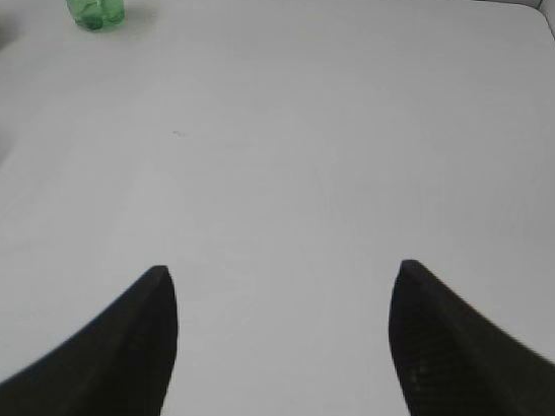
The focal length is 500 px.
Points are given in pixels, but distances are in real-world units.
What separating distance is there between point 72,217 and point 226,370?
18.2 cm

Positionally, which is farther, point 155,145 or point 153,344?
point 155,145

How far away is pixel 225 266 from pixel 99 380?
0.312 m

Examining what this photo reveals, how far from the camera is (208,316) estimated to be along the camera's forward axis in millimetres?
361

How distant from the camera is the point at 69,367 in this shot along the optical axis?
7.8cm

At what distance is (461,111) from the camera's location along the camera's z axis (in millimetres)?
503

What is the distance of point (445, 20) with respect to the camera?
0.603 m

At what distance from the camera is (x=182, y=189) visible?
16.99 inches

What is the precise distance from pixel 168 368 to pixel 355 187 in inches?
13.42

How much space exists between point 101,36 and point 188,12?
4.10 inches

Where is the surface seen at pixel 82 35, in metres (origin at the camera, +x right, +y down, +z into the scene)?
(-0.217, -0.194, 0.565)

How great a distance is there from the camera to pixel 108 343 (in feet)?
0.279

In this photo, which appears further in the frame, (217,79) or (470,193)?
(217,79)

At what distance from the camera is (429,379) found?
0.317 feet

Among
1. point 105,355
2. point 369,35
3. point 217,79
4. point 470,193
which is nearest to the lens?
point 105,355

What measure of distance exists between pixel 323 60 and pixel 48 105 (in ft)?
0.938

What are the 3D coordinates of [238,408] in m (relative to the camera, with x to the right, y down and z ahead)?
(-0.025, 0.128, 0.323)

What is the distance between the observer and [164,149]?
46.0 centimetres

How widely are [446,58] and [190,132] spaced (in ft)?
0.991

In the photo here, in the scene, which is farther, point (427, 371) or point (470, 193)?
point (470, 193)

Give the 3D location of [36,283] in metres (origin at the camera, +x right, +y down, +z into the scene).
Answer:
(-0.177, 0.055, 0.375)

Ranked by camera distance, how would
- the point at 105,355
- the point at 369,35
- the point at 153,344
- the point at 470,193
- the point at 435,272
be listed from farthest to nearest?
the point at 369,35 → the point at 470,193 → the point at 435,272 → the point at 153,344 → the point at 105,355

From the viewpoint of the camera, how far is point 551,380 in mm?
72
